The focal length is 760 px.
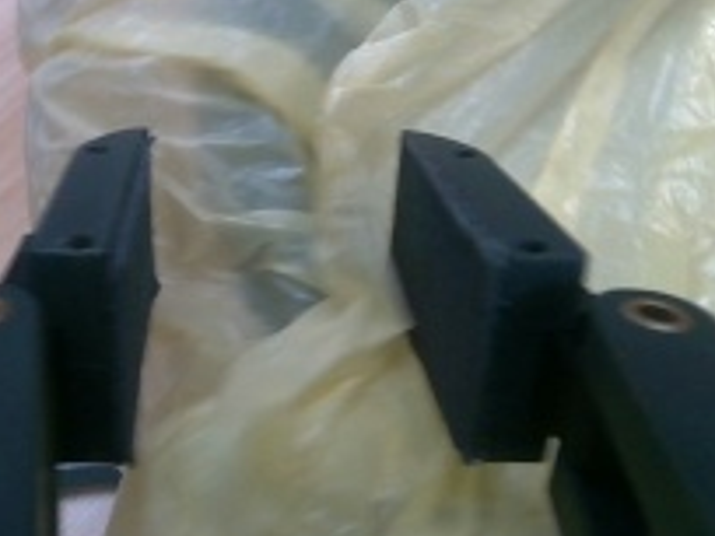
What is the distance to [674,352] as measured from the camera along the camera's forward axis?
0.08 meters

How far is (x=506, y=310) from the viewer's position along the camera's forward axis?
0.275 feet

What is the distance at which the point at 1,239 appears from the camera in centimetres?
36.9

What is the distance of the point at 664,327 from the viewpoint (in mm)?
82

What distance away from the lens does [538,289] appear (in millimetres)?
84

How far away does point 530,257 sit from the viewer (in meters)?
0.08

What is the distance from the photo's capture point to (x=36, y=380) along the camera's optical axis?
0.06m

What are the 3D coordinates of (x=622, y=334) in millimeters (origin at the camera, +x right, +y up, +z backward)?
(25, -6, -79)

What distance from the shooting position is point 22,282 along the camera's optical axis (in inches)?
3.07
